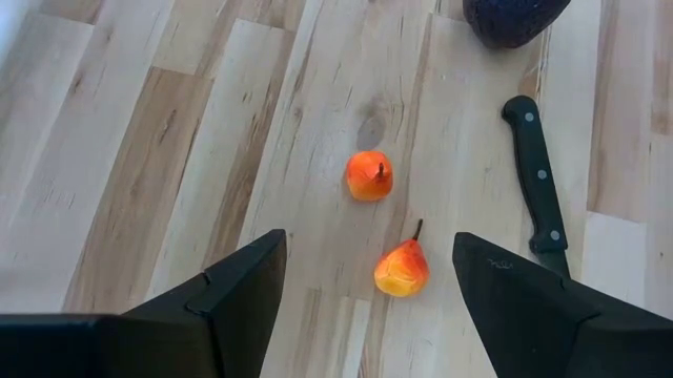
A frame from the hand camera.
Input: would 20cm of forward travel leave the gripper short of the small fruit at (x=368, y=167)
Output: no
